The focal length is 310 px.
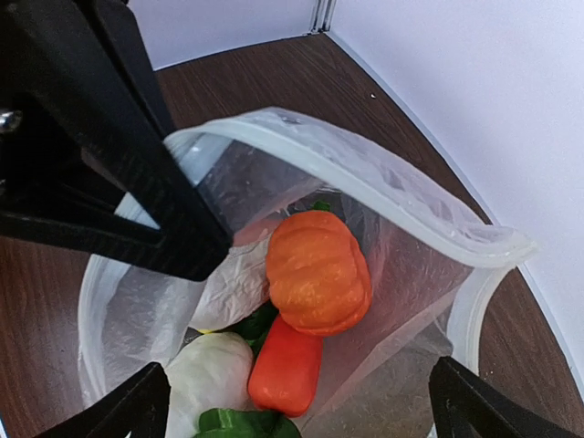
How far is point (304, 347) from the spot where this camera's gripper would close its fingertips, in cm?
9.9

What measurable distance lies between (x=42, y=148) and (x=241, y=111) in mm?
380

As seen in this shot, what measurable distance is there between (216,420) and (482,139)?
46.8cm

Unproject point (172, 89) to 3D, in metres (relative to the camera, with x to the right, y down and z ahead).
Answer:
(-0.192, -0.197, 0.427)

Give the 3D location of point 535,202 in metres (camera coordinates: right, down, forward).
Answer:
(0.338, -0.021, 0.348)

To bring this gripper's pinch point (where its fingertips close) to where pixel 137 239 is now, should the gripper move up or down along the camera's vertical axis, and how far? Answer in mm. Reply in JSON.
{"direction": "up", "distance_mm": 49}

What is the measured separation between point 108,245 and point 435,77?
49.8 cm

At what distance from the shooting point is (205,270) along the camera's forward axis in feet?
0.25

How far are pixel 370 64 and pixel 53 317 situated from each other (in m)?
0.64

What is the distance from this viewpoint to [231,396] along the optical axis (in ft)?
0.53

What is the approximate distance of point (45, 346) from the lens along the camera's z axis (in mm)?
244

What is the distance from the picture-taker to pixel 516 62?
0.962 feet

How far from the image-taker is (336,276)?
166 millimetres

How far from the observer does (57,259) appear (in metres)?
0.29

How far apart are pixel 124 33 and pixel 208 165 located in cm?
4.4

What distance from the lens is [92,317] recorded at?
0.09 meters

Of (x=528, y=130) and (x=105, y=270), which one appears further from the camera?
(x=528, y=130)

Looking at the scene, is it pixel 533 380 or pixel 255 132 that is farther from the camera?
pixel 533 380

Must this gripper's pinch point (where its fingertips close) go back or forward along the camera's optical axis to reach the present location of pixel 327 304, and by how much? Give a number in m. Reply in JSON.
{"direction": "forward", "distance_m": 0.072}

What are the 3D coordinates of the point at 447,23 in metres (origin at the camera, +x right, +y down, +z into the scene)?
(0.221, -0.284, 0.355)

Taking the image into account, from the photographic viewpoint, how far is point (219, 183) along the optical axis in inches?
2.87

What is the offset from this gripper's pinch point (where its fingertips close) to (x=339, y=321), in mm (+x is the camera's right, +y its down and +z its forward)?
(23, 5, 77)

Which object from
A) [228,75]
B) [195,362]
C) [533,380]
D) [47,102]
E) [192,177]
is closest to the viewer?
[47,102]

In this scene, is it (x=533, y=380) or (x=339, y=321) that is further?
(x=533, y=380)

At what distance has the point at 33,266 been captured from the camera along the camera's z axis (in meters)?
0.28

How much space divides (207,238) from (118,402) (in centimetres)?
5.3

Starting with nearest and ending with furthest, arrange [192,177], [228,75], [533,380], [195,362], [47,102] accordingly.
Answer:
[47,102] < [192,177] < [195,362] < [533,380] < [228,75]
